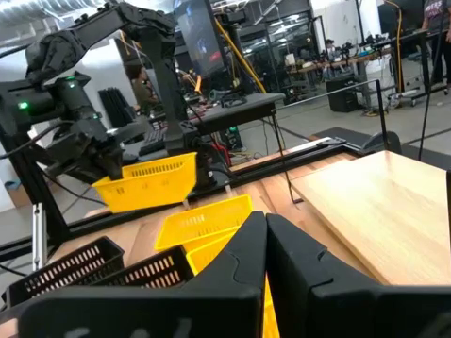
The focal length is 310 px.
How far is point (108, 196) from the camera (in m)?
0.518
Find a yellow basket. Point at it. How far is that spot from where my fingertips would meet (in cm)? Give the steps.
Where the fingertips would meet: pixel (268, 221), depth ≈ 10.9 cm
Yellow basket: pixel (158, 182), depth ≈ 51.9 cm
Ahead = object depth - fingertip depth = 51.9 - 10.9 = 41.0 cm
Right of the fingertips ≈ -14.8 cm
Down from the fingertips ≈ 0.4 cm
Straight-line distance = √(ahead² + right² + down²) = √(41.0² + (-14.8)² + 0.4²) = 43.6 cm
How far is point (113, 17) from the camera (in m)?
0.575
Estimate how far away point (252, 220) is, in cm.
9.5
